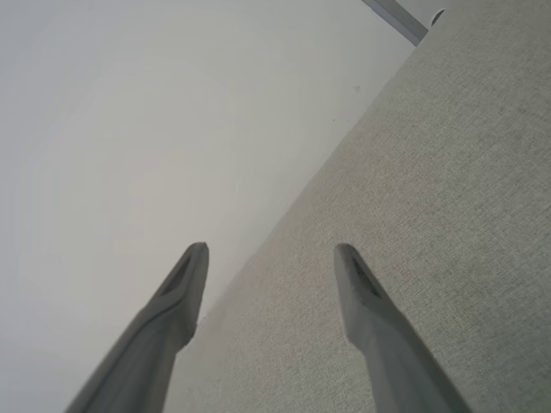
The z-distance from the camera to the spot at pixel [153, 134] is 0.514 m.
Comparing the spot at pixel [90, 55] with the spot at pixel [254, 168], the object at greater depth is the spot at pixel [254, 168].
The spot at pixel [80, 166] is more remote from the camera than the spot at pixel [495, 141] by 0.318 m.
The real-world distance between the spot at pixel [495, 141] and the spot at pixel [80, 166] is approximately 0.552 m.
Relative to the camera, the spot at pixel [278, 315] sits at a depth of 0.315 m.
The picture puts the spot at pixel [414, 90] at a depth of 0.288 m.
